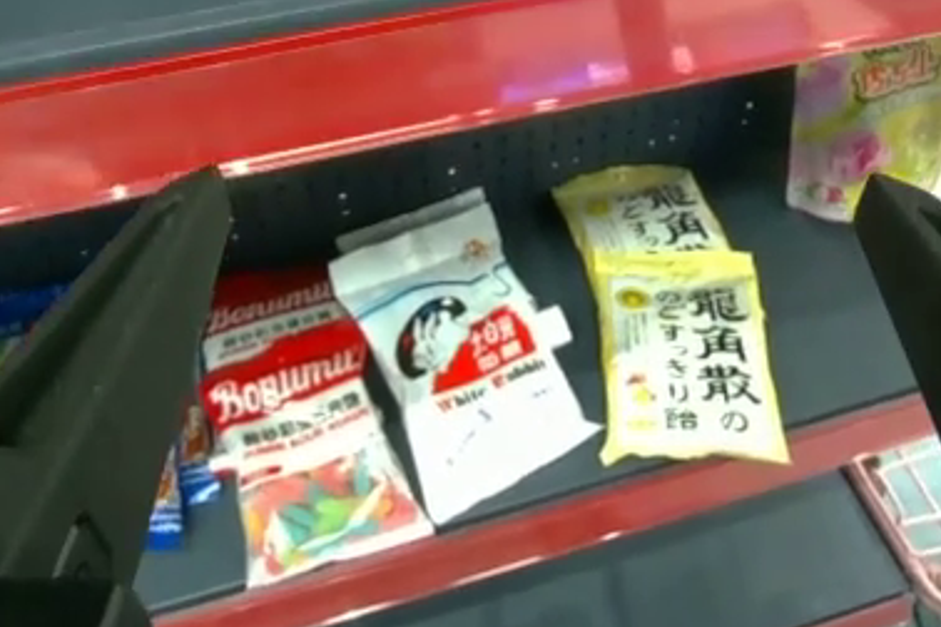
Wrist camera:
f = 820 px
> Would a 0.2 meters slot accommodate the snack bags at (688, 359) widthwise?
Yes.
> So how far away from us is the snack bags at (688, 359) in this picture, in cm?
That's 62.8 centimeters.
